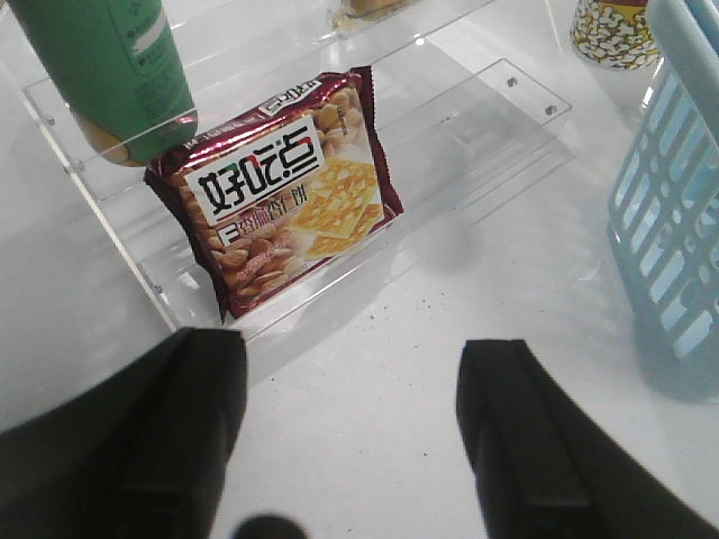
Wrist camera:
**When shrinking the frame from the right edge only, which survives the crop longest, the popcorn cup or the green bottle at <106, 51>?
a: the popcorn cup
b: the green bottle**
b: the green bottle

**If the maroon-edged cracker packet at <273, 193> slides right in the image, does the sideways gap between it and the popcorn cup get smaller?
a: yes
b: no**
a: yes

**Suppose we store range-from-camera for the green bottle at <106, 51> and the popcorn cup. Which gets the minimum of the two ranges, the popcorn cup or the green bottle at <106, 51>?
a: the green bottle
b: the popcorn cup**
a: the green bottle

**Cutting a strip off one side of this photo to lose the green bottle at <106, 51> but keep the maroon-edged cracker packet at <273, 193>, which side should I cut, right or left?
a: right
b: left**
b: left

